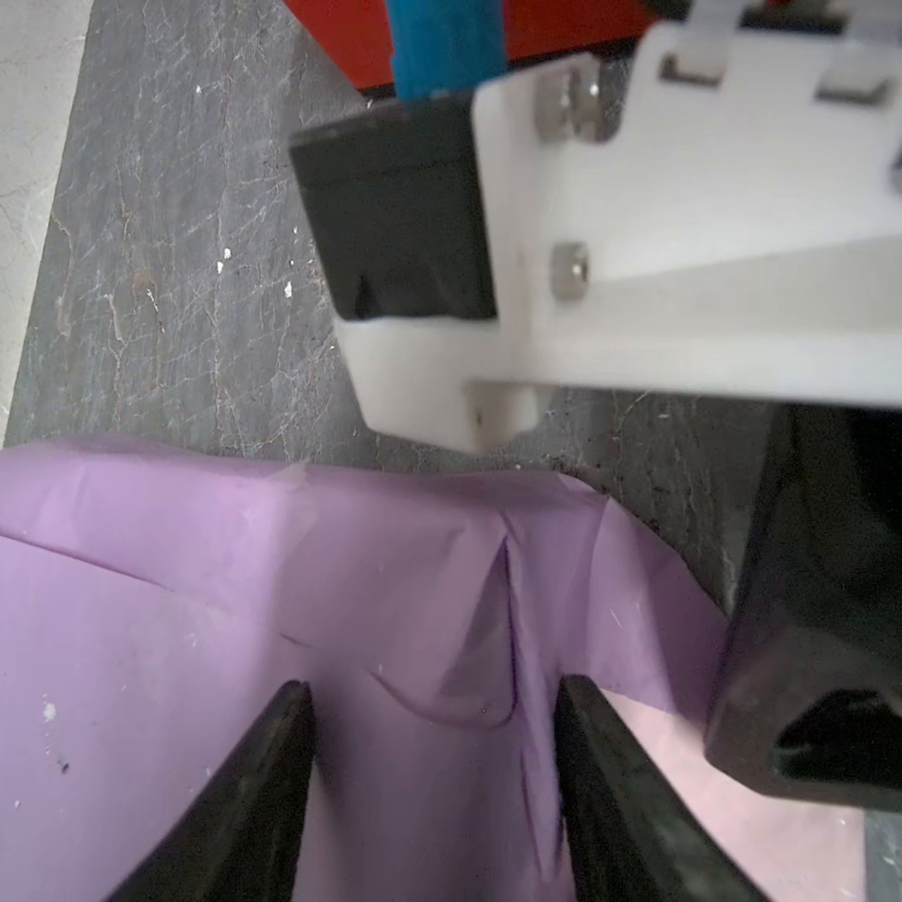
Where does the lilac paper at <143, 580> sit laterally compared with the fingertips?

Left 70 mm

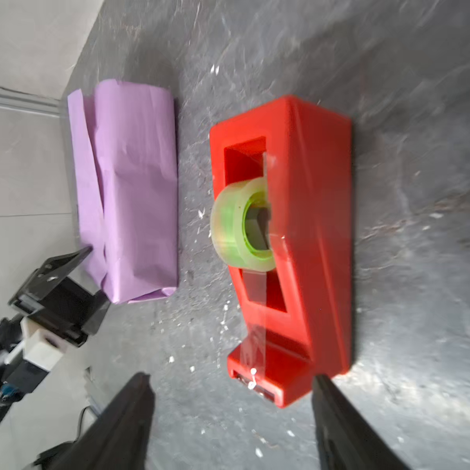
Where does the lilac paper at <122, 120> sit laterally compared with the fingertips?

Left 100 mm

